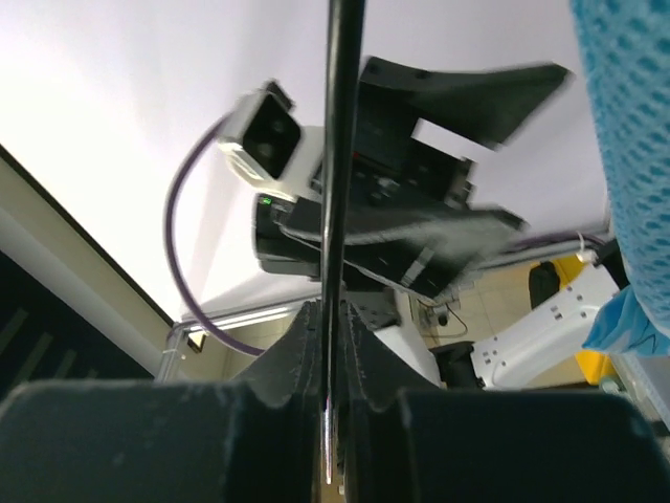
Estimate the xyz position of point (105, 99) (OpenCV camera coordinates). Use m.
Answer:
(-0.336, -0.229, 0.588)

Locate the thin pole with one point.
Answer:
(344, 157)

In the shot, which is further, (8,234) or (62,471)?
(8,234)

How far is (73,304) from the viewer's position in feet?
6.117

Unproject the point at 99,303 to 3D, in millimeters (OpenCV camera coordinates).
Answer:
(-1079, 211, 1850)

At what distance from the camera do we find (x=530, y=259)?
768 mm

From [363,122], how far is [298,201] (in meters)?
0.071

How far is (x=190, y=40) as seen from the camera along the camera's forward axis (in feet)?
1.739

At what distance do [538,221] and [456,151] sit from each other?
9.27 inches

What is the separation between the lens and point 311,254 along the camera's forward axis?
1.121 ft

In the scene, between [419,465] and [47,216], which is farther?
[47,216]

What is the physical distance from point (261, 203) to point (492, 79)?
7.21 inches

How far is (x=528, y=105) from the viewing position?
21.0 cm

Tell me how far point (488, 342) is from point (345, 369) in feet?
1.532

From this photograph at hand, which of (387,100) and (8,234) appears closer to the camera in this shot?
(387,100)

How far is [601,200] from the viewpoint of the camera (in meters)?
0.727

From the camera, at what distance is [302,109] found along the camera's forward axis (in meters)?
0.597

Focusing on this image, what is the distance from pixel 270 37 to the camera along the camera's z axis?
0.528 m

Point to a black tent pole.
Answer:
(344,126)
